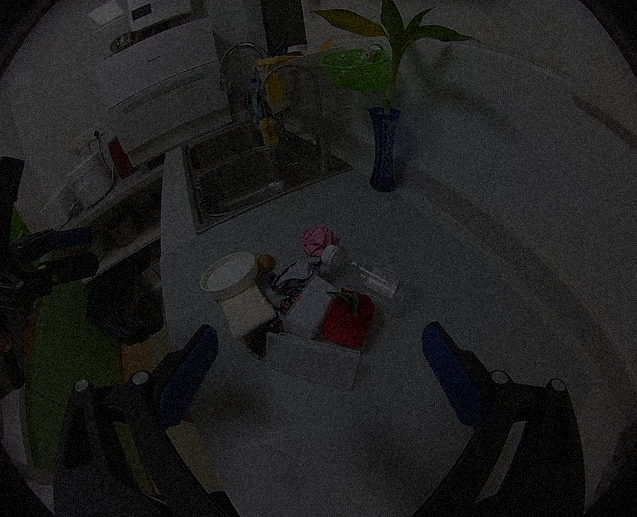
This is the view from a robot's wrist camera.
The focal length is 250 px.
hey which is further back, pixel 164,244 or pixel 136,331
The more distant is pixel 136,331.
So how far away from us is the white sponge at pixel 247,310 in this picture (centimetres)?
It's 30.8cm away.
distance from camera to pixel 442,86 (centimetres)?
Close to 30.0cm.
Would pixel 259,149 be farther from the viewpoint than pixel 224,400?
Yes
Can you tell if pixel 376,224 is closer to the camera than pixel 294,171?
Yes
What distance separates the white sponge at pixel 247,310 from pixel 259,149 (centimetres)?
That's roughly 63.2cm.
